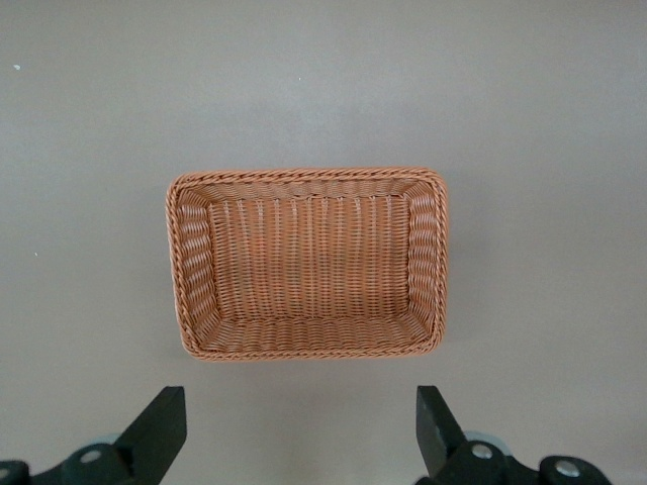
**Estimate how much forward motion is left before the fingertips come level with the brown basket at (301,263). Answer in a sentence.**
Only counting the approach direction, the brown basket at (301,263) is forward of the fingertip plane by 381 mm.

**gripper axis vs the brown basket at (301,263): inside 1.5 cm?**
Nope.

